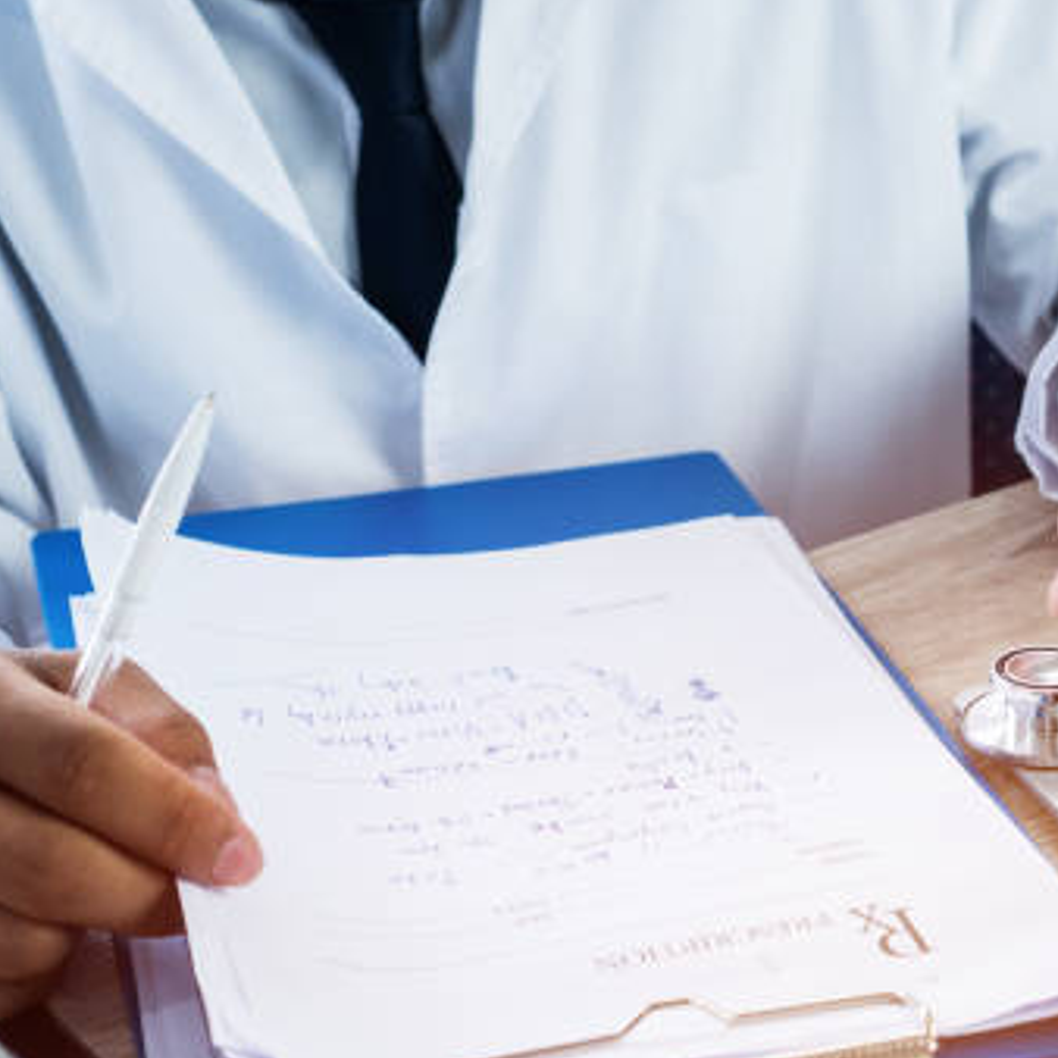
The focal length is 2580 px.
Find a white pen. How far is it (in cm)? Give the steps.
Pixel: (145, 552)
Edge pixels: (82, 702), (211, 395)
Size in pixels = √((211 − 82)² + (702 − 395)²) = 333 px
Actual size ≈ 8.0 cm
Depth = focal length × actual size ÷ size in pixels = 2580 × 8.0 ÷ 333 = 62.0 cm
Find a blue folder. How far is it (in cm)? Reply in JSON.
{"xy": [505, 530], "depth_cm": 81.6}
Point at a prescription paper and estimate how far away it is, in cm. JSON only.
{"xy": [571, 809], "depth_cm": 66.6}
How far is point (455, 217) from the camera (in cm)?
97.0
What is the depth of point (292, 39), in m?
0.954
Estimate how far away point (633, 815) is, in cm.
66.3
